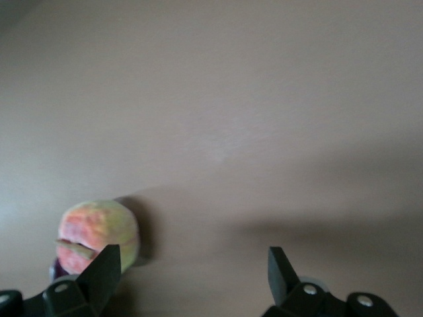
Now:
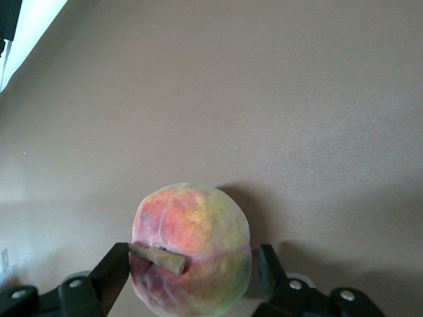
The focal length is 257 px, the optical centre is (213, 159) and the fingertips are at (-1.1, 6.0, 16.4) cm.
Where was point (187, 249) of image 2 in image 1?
[94, 246]
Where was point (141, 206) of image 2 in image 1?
[65, 217]
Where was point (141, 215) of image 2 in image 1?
[65, 223]
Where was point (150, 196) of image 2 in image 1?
[71, 211]
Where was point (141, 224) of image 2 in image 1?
[65, 229]
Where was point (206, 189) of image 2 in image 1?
[108, 208]
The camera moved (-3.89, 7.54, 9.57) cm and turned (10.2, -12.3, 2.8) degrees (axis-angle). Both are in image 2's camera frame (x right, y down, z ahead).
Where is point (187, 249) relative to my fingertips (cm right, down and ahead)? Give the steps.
In image 1: (94, 246)
Lens distortion: small
Without the rotation = (94, 246) rotated by (-10.2, 12.3, -2.8) degrees = (155, 297)
Shift in y = 297 - 249 = 48 px
Pixels from centre = 297 - 159 = 138 px
Depth = (focal length * move down - pixels from centre * move ahead) / shift = (257 * 7.54 - 138 * 9.57) / 48 = (1937.78 - 1320.66) / 48 = 617.12 / 48 = 12.9 cm
Right of the camera = (x - centre x) * depth / focal length = (187 - 213) * 12.9 / 257 = -1.3 cm
Down from the camera = (y - centre y) * depth / focal length = (249 - 159) * 12.9 / 257 = 4.5 cm
Offset = (right, down, depth) - fingertips = (-1.3, 4.5, 12.9) - (-1.1, 6.0, 16.4) = (-0.2, -1.5, -3.5) cm
Is that point where the fingertips would close? no
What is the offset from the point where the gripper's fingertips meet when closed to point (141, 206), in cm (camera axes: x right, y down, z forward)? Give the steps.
In image 1: (65, 217)
Lens distortion: small
Without the rotation = (65, 217) rotated by (-10.2, 12.3, -2.8) degrees = (129, 266)
Shift in y = 266 - 206 = 60 px
Pixels from centre = 266 - 159 = 107 px
Depth = (focal length * move down - pixels from centre * move ahead) / shift = (257 * 7.54 - 107 * 9.57) / 60 = (1937.78 - 1023.99) / 60 = 913.79 / 60 = 15.2 cm
Right of the camera = (x - centre x) * depth / focal length = (141 - 213) * 15.2 / 257 = -4.3 cm
Down from the camera = (y - centre y) * depth / focal length = (206 - 159) * 15.2 / 257 = 2.8 cm
Offset = (right, down, depth) - fingertips = (-4.3, 2.8, 15.2) - (-1.1, 6.0, 16.4) = (-3.2, -3.2, -1.2) cm
Is that point where the fingertips would close? no
